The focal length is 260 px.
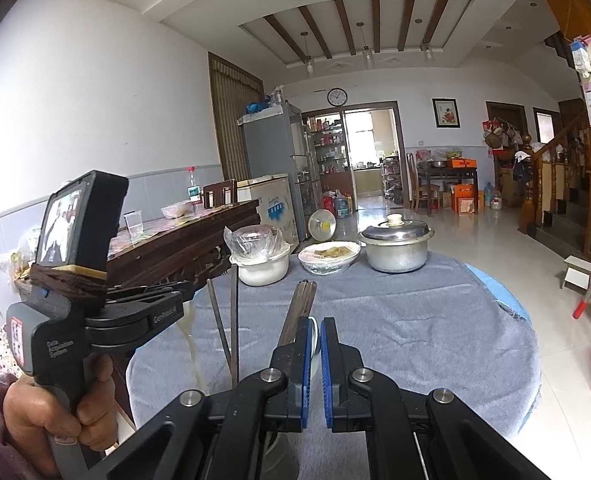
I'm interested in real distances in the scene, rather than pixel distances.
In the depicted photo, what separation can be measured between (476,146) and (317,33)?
3430 millimetres

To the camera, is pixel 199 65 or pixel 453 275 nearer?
pixel 453 275

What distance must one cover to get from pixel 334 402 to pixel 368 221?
4048 mm

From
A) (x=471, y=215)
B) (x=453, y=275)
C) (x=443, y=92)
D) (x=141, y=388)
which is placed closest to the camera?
(x=141, y=388)

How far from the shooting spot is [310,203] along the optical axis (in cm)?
365.2

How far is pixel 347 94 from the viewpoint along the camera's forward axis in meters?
4.256

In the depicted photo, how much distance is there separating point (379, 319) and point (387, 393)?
44.3 centimetres

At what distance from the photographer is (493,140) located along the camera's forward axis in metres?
3.575

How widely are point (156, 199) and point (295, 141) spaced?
2017 millimetres

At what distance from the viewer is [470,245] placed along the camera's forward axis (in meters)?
2.271

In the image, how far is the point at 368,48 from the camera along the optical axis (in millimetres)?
2539

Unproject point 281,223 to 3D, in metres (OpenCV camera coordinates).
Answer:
(-0.137, -0.166, 2.622)

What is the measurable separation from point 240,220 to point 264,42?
3.075 meters

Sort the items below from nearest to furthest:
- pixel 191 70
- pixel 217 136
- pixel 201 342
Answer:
pixel 201 342
pixel 191 70
pixel 217 136

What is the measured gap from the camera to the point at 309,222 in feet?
9.574

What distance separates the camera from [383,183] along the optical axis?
192.96 inches

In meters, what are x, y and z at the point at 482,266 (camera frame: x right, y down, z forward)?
(1.585, 0.201, 1.785)

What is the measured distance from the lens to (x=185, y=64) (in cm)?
204.3

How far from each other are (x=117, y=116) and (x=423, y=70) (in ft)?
15.770

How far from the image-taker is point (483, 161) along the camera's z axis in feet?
12.462

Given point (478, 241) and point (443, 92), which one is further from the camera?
point (443, 92)

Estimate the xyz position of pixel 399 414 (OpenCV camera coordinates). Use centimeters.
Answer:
(2.9, 4.9, 5.7)

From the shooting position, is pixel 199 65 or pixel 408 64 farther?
pixel 408 64
